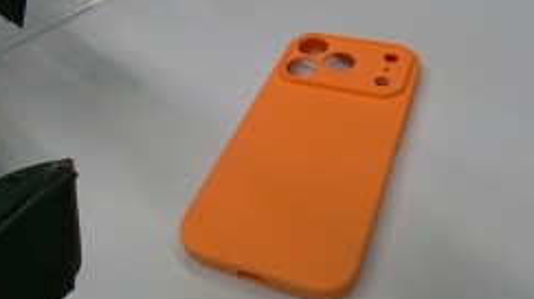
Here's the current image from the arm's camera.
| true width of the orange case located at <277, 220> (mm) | 73 |
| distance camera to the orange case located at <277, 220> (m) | 0.193 |
